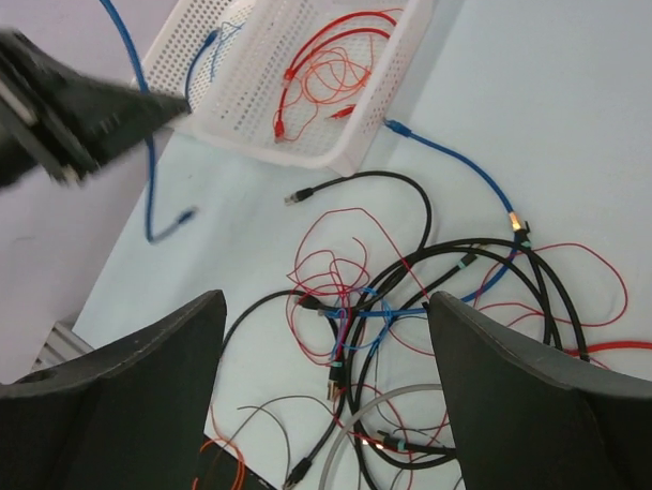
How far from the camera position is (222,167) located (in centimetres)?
68.8

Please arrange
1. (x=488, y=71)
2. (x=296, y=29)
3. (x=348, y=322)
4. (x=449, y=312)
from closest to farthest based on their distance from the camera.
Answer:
1. (x=449, y=312)
2. (x=348, y=322)
3. (x=488, y=71)
4. (x=296, y=29)

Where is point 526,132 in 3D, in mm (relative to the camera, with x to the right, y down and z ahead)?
(227, -128, 472)

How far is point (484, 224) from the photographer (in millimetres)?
458

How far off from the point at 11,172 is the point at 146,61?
558 millimetres

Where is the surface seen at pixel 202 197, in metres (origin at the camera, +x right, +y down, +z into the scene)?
(-0.201, -0.077, 0.685)

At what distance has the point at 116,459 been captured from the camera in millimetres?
73

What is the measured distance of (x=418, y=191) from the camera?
20.08 inches

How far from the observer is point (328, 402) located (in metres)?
0.47

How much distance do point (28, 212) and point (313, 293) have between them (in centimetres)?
49.9

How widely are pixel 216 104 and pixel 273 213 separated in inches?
6.95

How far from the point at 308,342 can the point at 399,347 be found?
0.12 metres

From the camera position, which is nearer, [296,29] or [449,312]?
[449,312]

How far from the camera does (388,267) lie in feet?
1.62

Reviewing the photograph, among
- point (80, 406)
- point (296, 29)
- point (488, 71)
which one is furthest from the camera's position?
point (296, 29)

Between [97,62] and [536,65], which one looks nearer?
[536,65]

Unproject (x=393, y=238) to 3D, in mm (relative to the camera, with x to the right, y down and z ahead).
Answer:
(81, -8, 503)

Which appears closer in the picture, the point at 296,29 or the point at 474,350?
the point at 474,350

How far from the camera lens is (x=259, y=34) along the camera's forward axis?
62.4 cm

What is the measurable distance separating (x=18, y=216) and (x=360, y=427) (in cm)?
61.8

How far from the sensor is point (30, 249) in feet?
2.26

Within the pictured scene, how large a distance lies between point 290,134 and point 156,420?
0.58 meters

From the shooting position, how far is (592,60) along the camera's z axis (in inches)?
18.34
